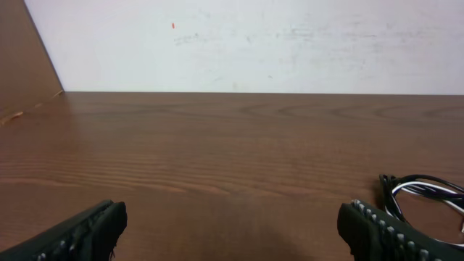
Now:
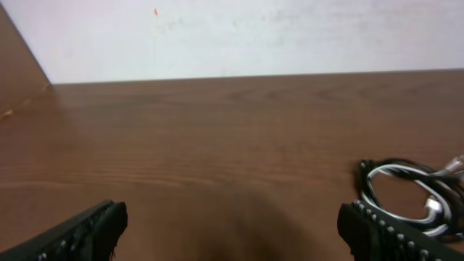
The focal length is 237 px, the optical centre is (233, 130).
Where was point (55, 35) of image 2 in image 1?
[75, 44]
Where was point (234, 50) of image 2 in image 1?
[247, 66]
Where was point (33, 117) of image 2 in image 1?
[41, 119]
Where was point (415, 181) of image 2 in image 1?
[445, 202]
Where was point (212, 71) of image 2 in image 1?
[223, 86]
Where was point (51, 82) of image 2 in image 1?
[65, 89]
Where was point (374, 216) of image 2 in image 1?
on the gripper
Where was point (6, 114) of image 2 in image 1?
[15, 115]
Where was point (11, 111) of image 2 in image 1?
[21, 112]
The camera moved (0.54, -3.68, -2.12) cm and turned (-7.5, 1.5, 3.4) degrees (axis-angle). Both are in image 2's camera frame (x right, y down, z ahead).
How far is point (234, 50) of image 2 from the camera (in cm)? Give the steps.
In image 1: (247, 66)
Lens distortion: small
Without the rotation = (247, 66) rotated by (7.5, -1.5, -3.4) degrees = (236, 31)
Shift in y = 31 - 50 = -19 px
Pixels from centre = 31 - 130 = -99 px
Depth = (focal length × move down - pixels from centre × move ahead) / shift = (237 × (-3.68) - (-99) × (-2.12)) / (-19) = (-872.16 - 209.88) / (-19) = -1082.04 / (-19) = 56.9 cm
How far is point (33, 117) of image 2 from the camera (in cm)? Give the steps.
In image 1: (41, 119)
Lens distortion: small
Without the rotation = (41, 119) rotated by (7.5, -1.5, -3.4) degrees = (27, 99)
Shift in y = 99 - 117 = -18 px
Pixels from centre = 99 - 130 = -31 px
Depth = (focal length × move down - pixels from centre × move ahead) / shift = (237 × (-3.68) - (-31) × (-2.12)) / (-18) = (-872.16 - 65.72) / (-18) = -937.88 / (-18) = 52.1 cm
